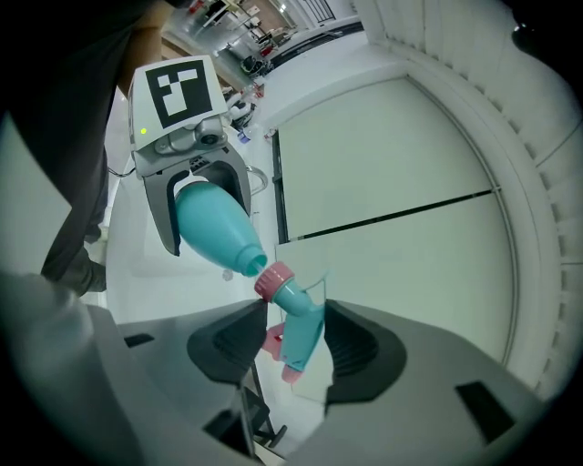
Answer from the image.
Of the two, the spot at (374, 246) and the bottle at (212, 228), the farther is the spot at (374, 246).
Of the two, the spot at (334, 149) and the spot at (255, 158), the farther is the spot at (255, 158).
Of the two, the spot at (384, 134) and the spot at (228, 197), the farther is the spot at (384, 134).
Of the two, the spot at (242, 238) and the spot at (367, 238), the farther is the spot at (367, 238).
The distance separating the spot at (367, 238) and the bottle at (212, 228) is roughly 112.8 centimetres.
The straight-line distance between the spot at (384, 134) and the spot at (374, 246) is 110.1 centimetres.
